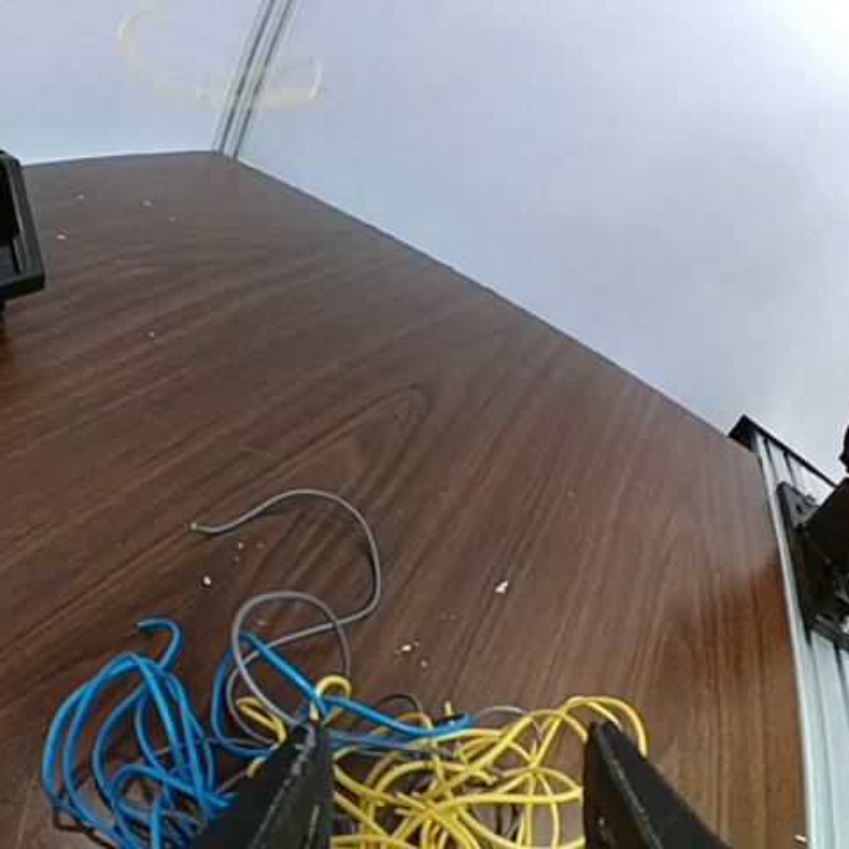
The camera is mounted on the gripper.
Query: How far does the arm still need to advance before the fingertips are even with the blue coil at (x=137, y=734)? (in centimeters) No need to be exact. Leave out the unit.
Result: 3
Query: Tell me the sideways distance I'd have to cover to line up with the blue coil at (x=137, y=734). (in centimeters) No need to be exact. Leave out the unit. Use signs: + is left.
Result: 9
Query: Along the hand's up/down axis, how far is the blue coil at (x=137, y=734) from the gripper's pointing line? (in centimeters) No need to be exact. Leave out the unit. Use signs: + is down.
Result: 4
